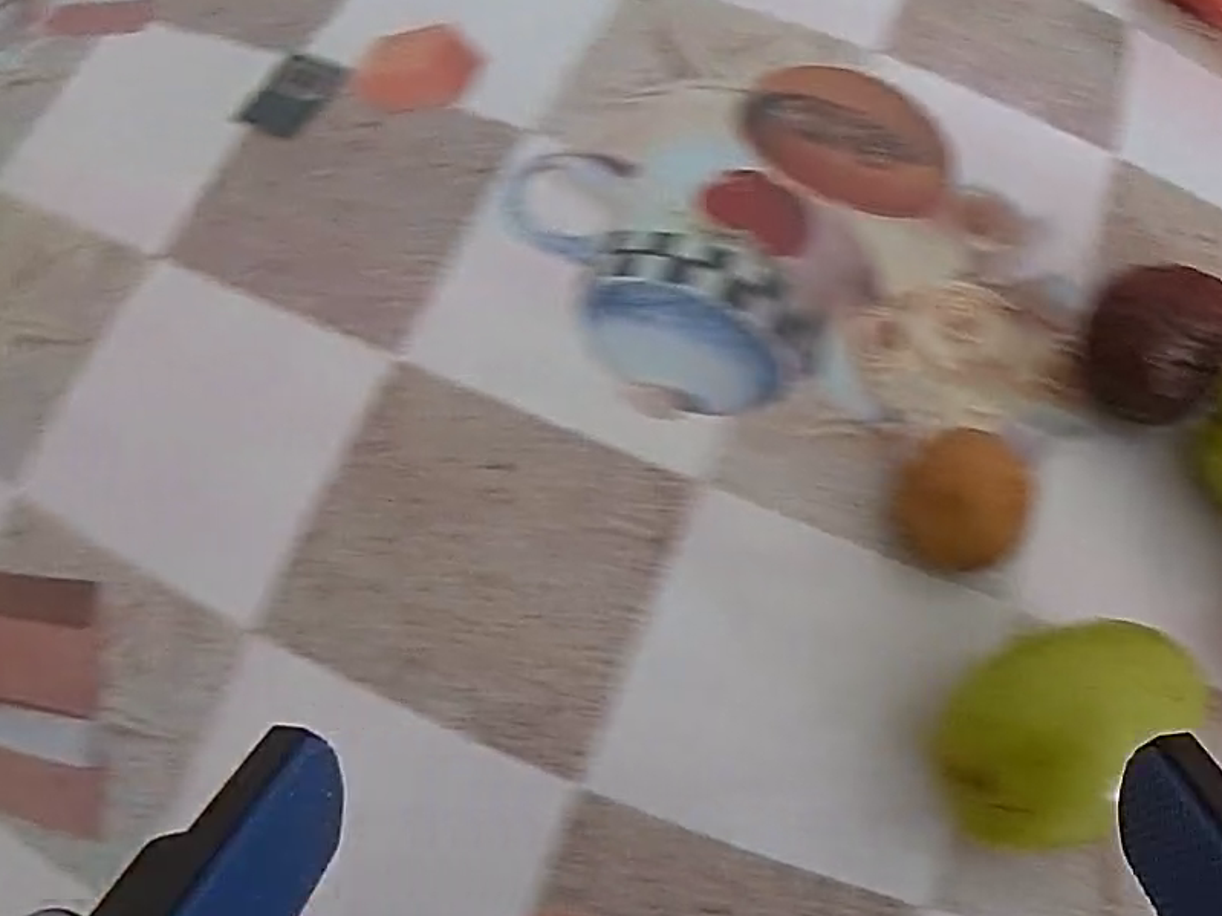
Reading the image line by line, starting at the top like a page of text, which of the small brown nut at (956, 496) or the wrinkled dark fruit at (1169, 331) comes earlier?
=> the wrinkled dark fruit
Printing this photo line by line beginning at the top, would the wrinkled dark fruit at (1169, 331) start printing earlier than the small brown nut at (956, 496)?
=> yes
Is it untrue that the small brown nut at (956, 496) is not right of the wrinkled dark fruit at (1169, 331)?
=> no
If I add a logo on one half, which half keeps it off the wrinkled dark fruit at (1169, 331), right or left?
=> left
